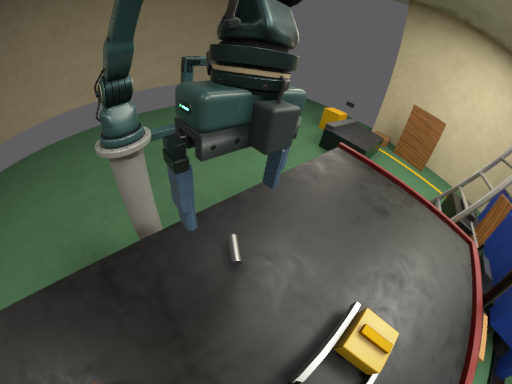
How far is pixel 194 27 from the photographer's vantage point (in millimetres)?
4267

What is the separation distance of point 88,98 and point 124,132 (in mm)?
5725

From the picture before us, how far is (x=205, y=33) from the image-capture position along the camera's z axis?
15.197ft

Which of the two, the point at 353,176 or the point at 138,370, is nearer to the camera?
the point at 138,370

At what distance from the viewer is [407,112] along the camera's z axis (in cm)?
341.5

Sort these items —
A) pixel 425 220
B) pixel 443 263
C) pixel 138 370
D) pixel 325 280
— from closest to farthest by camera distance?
1. pixel 138 370
2. pixel 325 280
3. pixel 443 263
4. pixel 425 220

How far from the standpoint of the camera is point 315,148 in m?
2.737

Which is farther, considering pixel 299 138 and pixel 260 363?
pixel 299 138

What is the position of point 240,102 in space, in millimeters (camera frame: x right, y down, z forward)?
(-10, -59, 119)

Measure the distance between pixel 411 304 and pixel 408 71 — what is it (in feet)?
17.132

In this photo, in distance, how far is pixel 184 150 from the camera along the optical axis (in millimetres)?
127

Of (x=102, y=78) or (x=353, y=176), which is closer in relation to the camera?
(x=102, y=78)

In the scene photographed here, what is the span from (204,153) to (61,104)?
6252 millimetres

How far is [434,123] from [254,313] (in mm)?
4490

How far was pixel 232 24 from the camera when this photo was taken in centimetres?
9.1

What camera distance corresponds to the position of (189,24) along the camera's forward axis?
4.098 meters

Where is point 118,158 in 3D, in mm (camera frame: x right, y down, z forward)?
(-377, -92, 436)

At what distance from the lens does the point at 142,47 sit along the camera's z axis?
3.702m

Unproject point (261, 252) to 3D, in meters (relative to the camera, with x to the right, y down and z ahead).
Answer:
(0.010, 0.105, 0.326)

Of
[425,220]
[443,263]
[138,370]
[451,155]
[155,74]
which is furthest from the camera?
[155,74]

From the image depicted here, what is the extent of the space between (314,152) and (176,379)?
276.1cm

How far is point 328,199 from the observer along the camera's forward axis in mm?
466

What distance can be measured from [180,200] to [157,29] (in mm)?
6348
